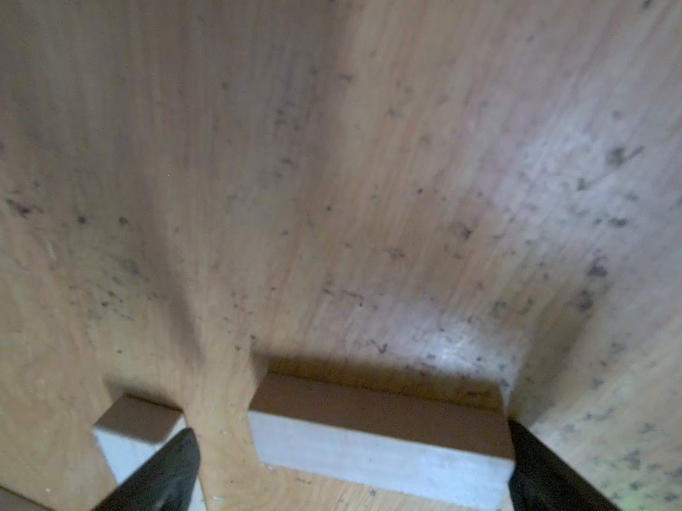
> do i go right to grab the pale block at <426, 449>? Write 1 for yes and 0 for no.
1
